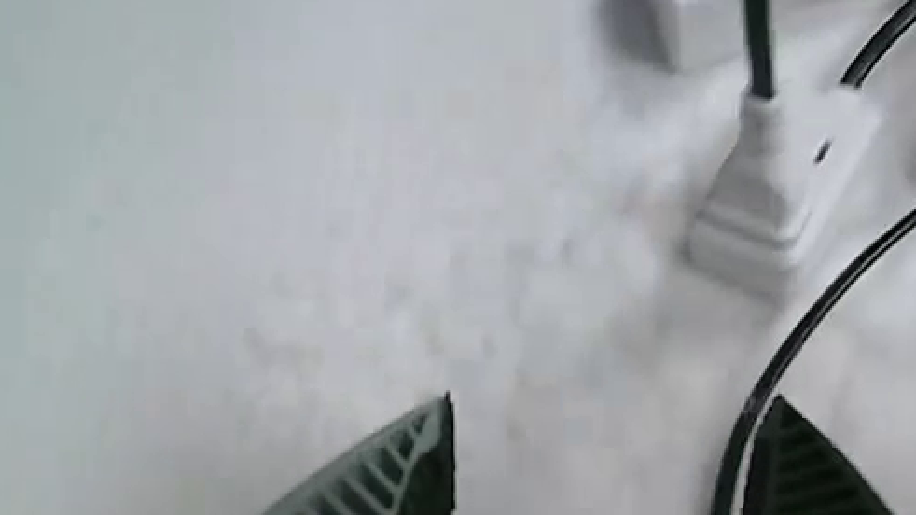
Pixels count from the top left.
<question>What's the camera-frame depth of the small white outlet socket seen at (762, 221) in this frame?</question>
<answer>19.3 cm, roughly.</answer>
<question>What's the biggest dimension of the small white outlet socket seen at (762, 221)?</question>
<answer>It measures roughly 5.3 cm.</answer>
